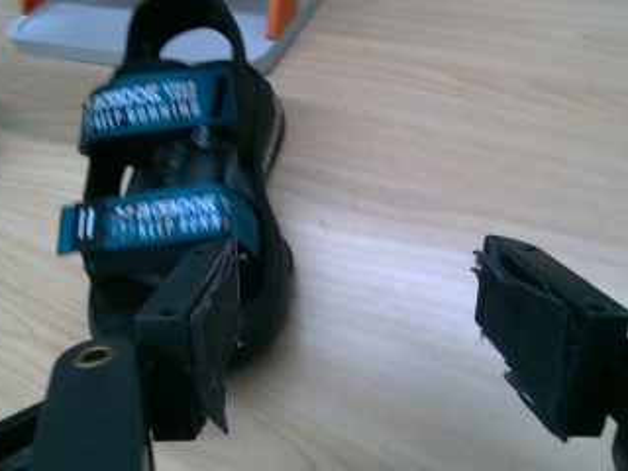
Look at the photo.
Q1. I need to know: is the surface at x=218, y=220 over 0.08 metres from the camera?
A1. Yes

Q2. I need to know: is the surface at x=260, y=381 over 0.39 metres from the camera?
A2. No

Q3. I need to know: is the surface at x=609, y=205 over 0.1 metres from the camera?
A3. Yes

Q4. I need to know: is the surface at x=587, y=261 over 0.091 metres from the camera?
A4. Yes

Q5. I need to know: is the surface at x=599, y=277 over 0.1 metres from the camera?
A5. Yes

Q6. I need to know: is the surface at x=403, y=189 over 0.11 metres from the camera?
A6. Yes

